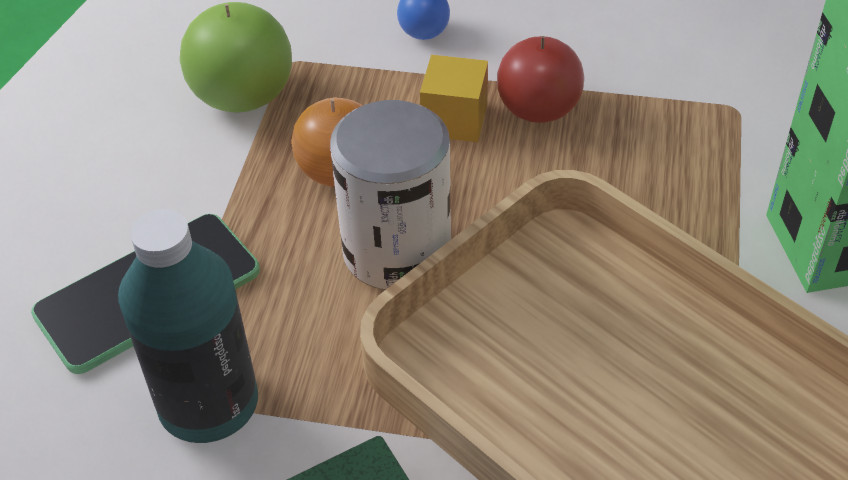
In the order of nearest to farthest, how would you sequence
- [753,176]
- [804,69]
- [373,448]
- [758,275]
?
[373,448]
[758,275]
[753,176]
[804,69]

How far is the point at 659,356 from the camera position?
2.466 feet

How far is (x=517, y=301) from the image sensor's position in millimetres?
784

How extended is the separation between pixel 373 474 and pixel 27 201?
0.364 meters

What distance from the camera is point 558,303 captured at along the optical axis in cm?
78.2

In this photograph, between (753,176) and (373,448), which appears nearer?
(373,448)

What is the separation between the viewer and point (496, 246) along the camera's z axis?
815 millimetres

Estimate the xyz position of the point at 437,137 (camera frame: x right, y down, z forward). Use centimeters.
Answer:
(0.8, -6.3, 73.4)

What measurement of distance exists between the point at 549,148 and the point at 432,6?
0.510ft

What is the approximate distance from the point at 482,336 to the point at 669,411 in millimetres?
126

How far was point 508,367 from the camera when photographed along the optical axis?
749mm

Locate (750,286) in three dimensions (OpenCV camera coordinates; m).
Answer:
(0.205, 0.029, 0.748)

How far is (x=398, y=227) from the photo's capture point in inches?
29.33

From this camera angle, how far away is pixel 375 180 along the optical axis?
71.6 cm

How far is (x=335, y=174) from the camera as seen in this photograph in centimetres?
74.3

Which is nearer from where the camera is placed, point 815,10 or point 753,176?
point 753,176

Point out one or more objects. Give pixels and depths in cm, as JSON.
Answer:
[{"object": "cube", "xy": [457, 94], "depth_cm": 86.1}]

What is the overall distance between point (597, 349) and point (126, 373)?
0.299 metres
